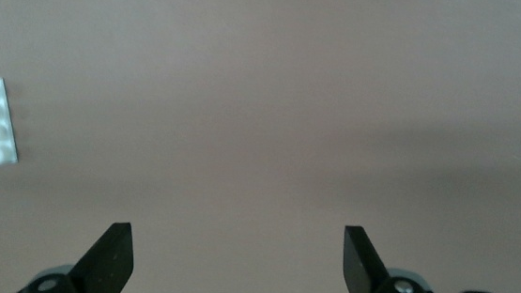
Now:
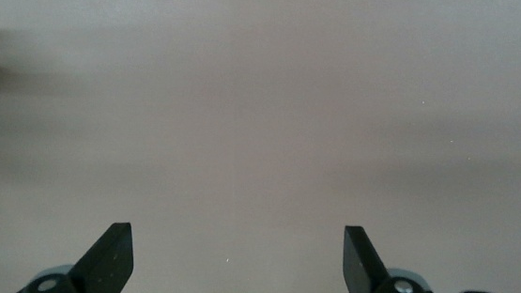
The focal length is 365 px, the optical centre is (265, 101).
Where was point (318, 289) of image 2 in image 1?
out of view
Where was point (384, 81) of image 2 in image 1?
[471, 134]
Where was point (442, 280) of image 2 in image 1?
out of view
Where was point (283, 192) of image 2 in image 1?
hidden
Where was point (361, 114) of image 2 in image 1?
[446, 172]
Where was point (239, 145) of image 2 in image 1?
[307, 209]
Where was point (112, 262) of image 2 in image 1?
on the gripper
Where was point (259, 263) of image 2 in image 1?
out of view
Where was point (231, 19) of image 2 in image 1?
[298, 70]
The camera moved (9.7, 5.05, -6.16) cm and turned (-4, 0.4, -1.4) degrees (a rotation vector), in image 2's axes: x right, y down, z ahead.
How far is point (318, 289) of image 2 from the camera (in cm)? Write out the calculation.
Same point in image 1: out of view, so can't triangulate
Estimated depth ≈ 64.1 cm
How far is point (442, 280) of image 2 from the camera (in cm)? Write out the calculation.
Same point in image 1: out of view, so can't triangulate
Estimated depth ≈ 62.3 cm
